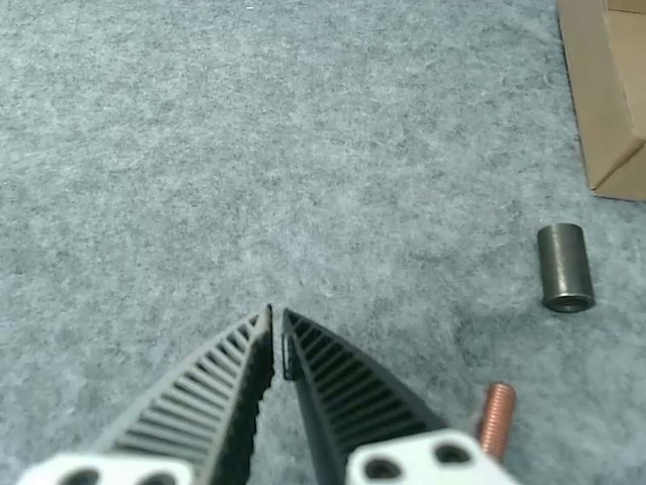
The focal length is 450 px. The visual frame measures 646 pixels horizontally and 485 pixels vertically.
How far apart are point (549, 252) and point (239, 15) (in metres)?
0.186

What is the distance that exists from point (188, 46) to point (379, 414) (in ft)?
0.657

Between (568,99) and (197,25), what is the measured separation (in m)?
0.186

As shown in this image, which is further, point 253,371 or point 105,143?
point 105,143

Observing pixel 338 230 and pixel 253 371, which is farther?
pixel 338 230

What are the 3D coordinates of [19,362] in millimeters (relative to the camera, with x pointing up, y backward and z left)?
(-41, -160, 106)

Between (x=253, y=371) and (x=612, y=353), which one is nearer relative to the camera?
(x=253, y=371)

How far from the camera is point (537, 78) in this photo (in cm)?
22.8

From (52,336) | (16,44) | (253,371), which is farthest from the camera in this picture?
(16,44)

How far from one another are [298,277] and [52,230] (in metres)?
0.102

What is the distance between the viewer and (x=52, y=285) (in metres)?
0.176

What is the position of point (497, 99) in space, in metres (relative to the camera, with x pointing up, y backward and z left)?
(0.071, -0.220, -0.085)

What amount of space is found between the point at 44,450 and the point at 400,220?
0.500ft

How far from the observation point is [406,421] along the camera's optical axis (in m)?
0.087

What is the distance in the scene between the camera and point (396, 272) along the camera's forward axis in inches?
7.06

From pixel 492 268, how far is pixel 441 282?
0.071 ft

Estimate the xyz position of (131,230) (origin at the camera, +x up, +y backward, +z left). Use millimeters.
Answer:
(6, -185, 77)

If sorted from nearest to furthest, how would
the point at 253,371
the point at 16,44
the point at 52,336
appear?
1. the point at 253,371
2. the point at 52,336
3. the point at 16,44

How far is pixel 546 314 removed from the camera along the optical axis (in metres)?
0.173

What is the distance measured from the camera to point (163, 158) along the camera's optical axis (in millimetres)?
199

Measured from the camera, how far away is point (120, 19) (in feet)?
0.748

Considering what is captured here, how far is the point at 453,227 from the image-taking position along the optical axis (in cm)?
18.8

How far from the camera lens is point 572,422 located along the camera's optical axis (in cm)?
15.7
